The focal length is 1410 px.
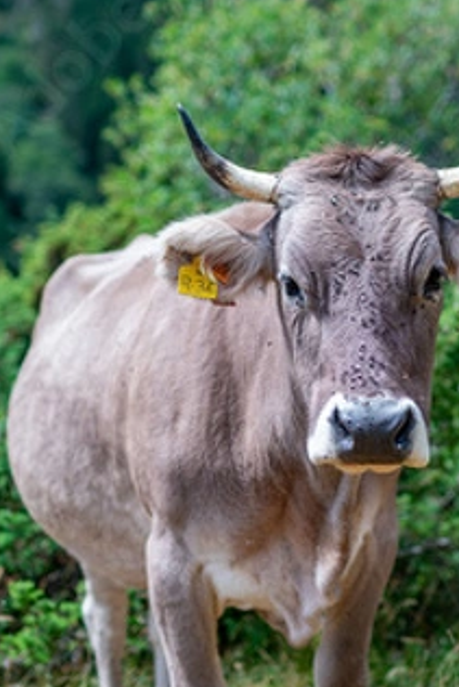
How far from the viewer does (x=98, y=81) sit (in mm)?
64560

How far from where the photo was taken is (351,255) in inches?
172

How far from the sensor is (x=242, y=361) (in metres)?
4.98

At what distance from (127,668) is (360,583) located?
8.02 feet

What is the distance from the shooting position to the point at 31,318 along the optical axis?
384 inches

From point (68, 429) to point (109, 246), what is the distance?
8688 mm

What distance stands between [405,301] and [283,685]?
296 centimetres

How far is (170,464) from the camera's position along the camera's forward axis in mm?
4921

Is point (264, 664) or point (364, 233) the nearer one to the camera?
point (364, 233)

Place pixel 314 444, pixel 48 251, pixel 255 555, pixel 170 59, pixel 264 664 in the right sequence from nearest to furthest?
1. pixel 314 444
2. pixel 255 555
3. pixel 264 664
4. pixel 48 251
5. pixel 170 59

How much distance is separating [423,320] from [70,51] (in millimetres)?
72043

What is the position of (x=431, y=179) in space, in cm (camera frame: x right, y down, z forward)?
(68, -55, 472)

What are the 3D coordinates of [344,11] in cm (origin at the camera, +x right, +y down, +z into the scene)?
(173, -499, 2119)

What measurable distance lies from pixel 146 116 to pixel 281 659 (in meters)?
11.0

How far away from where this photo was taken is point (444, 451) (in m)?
7.14

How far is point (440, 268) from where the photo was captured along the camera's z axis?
179 inches

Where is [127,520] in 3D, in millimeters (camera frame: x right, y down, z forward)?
(-408, 709, 5682)

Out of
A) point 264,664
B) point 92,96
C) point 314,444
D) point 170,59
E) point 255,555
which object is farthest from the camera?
point 92,96

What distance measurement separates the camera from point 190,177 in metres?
15.5

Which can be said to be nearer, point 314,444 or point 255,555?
point 314,444

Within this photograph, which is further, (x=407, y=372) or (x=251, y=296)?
(x=251, y=296)

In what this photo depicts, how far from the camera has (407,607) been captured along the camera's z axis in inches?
291

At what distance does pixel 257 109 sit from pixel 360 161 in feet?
35.7
